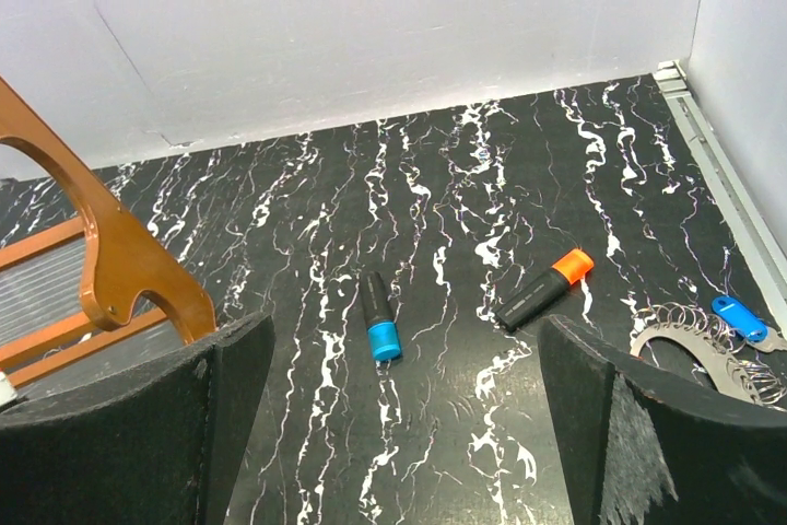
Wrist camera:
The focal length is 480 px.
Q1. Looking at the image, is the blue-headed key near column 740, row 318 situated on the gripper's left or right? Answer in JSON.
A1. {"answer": "right"}

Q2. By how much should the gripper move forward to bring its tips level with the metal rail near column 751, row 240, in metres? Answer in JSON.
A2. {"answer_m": 0.219}

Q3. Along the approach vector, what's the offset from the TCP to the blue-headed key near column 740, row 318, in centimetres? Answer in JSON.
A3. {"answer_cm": 13.3}

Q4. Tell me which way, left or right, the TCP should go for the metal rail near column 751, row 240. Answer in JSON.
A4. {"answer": "right"}

